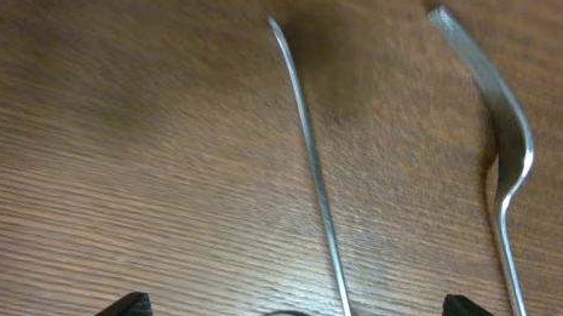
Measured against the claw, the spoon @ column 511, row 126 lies right.
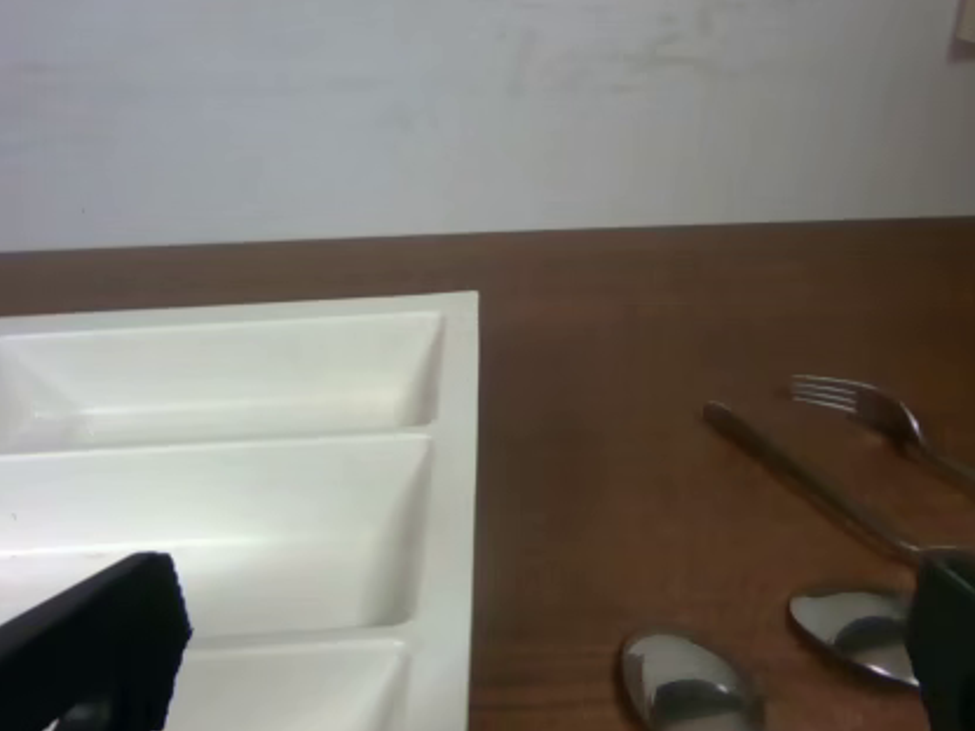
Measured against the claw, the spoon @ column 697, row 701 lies right.
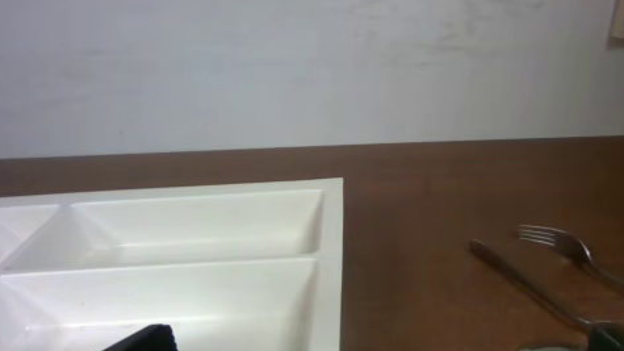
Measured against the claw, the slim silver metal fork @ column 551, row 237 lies right.
